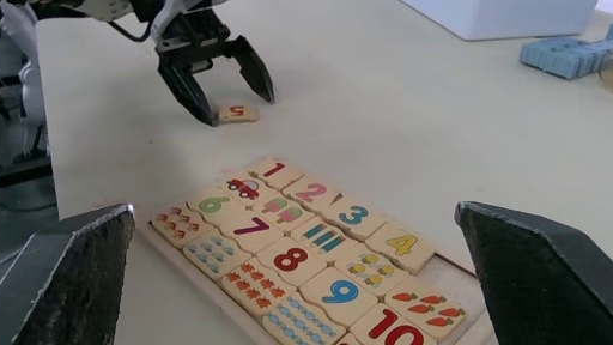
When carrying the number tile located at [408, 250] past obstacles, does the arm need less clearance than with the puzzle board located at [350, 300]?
Yes
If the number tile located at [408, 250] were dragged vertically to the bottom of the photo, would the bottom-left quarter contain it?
No
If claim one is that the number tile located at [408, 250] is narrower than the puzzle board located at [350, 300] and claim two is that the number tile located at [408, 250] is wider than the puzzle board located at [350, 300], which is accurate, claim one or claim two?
Claim one
